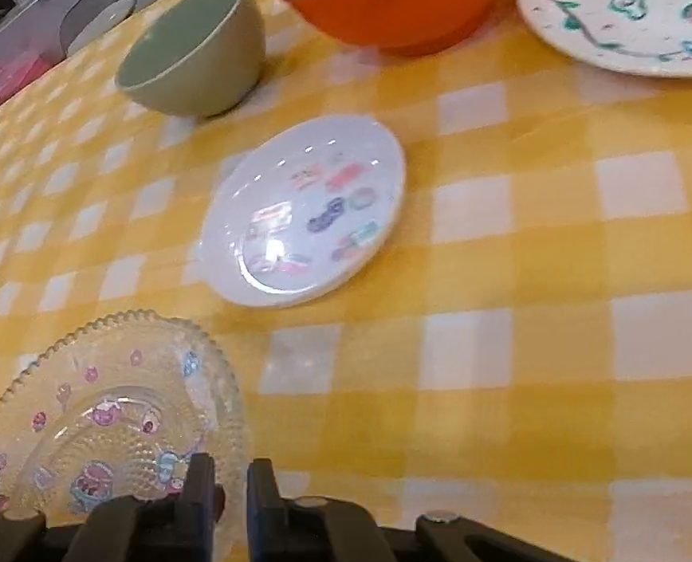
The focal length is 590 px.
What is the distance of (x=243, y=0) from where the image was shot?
297 millimetres

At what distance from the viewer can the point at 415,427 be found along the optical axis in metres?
0.182

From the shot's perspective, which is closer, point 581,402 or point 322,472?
point 581,402

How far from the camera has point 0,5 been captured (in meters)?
1.984

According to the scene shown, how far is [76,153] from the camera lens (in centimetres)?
43.0

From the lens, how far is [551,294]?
0.604 feet

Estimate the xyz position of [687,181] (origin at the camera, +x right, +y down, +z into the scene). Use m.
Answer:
(0.119, -0.035, 0.179)

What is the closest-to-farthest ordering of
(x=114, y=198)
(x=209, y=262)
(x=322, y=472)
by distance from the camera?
(x=322, y=472)
(x=209, y=262)
(x=114, y=198)

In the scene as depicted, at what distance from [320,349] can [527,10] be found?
175mm

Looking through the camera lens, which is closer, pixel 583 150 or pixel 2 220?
pixel 583 150

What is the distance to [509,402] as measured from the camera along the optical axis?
6.77 inches

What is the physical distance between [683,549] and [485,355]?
86 millimetres

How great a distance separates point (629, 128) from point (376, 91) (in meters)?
0.127

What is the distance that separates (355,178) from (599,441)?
0.146 metres

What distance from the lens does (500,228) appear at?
20.8 centimetres

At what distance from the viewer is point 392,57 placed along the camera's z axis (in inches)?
11.47

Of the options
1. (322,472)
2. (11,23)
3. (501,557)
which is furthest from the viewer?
(11,23)

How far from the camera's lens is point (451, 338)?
0.194 m

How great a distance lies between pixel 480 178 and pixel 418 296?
5.4 centimetres

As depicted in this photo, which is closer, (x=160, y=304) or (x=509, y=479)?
(x=509, y=479)

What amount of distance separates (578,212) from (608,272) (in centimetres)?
2.6

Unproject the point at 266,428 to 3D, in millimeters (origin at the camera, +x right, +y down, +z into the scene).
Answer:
(-28, 52, 208)

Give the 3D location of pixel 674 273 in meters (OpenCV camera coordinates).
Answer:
(0.103, -0.004, 0.166)
